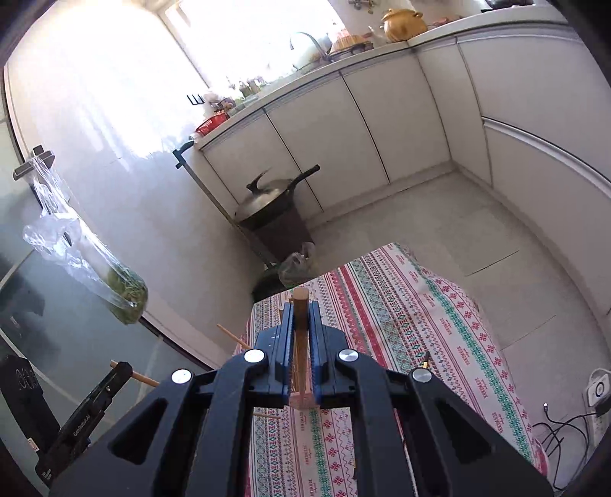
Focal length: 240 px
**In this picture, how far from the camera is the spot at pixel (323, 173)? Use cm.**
115cm

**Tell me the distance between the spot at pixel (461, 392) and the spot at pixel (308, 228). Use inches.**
47in

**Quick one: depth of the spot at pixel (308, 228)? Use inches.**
54in

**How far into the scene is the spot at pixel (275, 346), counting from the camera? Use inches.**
3in

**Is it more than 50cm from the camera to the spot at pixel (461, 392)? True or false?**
False

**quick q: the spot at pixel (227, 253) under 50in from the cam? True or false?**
True

